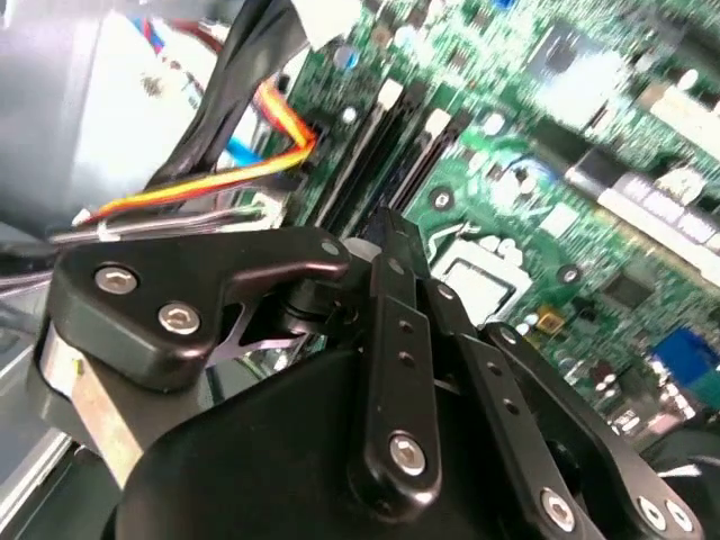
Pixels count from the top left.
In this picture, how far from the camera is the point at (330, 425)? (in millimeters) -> It's 72 millimeters away.
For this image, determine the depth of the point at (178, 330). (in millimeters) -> The depth is 72 millimeters.
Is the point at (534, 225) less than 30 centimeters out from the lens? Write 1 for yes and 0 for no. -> 1
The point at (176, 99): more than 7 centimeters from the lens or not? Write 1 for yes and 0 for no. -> 1
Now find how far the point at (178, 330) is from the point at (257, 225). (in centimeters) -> Roughly 11.8 centimeters in a straight line.
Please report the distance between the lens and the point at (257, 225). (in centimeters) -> 18.6 centimeters, roughly.
